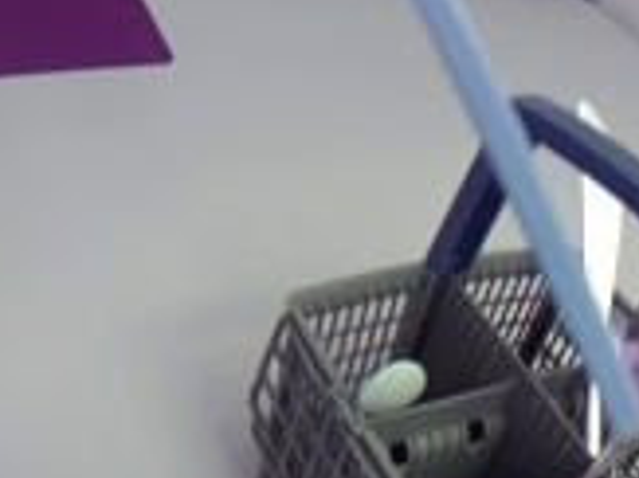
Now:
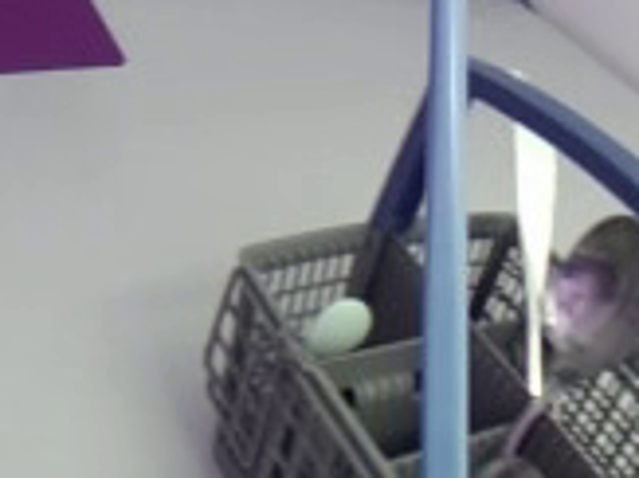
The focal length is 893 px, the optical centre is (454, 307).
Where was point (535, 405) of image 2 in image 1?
[593, 469]
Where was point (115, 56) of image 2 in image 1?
[162, 54]
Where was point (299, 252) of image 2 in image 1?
[351, 295]
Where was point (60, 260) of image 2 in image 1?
[104, 278]
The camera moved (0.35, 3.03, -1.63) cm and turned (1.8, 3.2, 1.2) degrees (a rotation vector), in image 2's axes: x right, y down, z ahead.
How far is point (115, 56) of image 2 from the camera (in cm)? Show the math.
Same point in image 1: (162, 54)
Lens distortion: too large to triangulate
Depth: about 67.6 cm
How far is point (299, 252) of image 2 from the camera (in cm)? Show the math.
Same point in image 1: (351, 295)
Lens distortion: small
Corrected for the turn = (351, 295) rotated by (-1.8, -3.2, -1.2) degrees = (300, 326)
Shift in y = 326 - 252 = 74 px
Pixels from centre = 326 - 307 = 19 px
Depth = (focal length * move down - pixels from centre * move ahead) / shift = (893 * 3.03 - 19 * (-1.63)) / 74 = (2705.79 - (-30.97)) / 74 = 2736.76 / 74 = 37.0 cm
